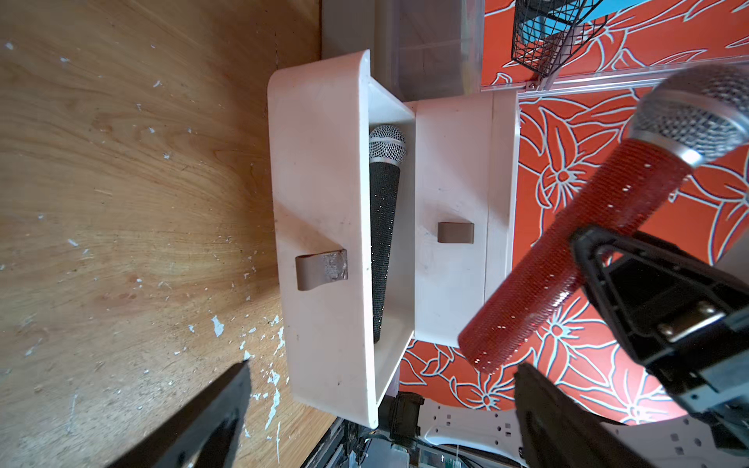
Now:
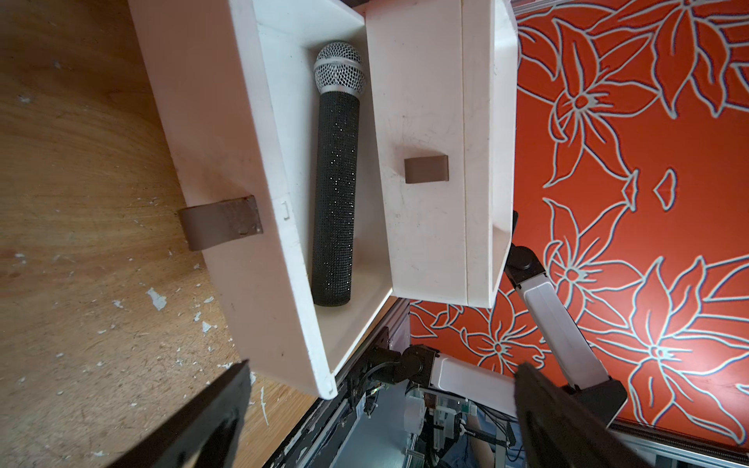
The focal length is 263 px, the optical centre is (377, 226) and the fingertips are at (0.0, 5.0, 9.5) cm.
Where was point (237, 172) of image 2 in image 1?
[335, 230]
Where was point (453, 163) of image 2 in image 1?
[478, 230]
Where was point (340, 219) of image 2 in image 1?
[379, 267]
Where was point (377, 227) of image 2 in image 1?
[406, 276]
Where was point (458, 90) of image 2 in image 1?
[486, 175]
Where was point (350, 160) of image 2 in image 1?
[390, 218]
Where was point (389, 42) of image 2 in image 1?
[434, 133]
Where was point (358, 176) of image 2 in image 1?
[394, 231]
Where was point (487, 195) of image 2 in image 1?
[504, 259]
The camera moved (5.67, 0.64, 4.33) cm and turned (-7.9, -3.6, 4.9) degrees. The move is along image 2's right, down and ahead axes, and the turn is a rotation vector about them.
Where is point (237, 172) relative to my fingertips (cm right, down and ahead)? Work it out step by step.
Same point in image 1: (335, 230)
Lens distortion: small
Without the rotation = (335, 230) rotated by (7.9, 3.6, -4.9) degrees = (351, 197)
Disparity in x = 351 - 237 = 114 px
Pixels from centre = 351 - 377 = -26 px
Depth = (focal length · move right - pixels from centre · move ahead) / disparity = (263 · 5.67 - (-26) · 4.33) / 114 = (1491.21 - (-112.58)) / 114 = 1603.79 / 114 = 14.1 cm
Right of the camera ≈ -7.6 cm
Down from the camera ≈ -2.7 cm
From the fingertips = (right, down, depth) - fingertips = (-7.6, -2.7, 14.1) - (0.0, 5.0, 9.5) = (-7.6, -7.7, 4.6) cm
Between the fingers? no
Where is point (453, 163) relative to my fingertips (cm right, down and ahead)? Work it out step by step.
Same point in image 1: (478, 230)
Lens distortion: small
Without the rotation = (478, 230) rotated by (7.9, 3.6, -4.9) degrees = (497, 183)
Disparity in x = 497 - 453 = 44 px
Pixels from centre = 497 - 377 = 120 px
Depth = (focal length · move right - pixels from centre · move ahead) / disparity = (263 · 5.67 - 120 · 4.33) / 44 = (1491.21 - 519.6) / 44 = 971.61 / 44 = 22.1 cm
Right of the camera ≈ 6.4 cm
Down from the camera ≈ -4.9 cm
From the fingertips = (right, down, depth) - fingertips = (6.4, -4.9, 22.1) - (0.0, 5.0, 9.5) = (6.4, -9.9, 12.6) cm
Between the fingers? no
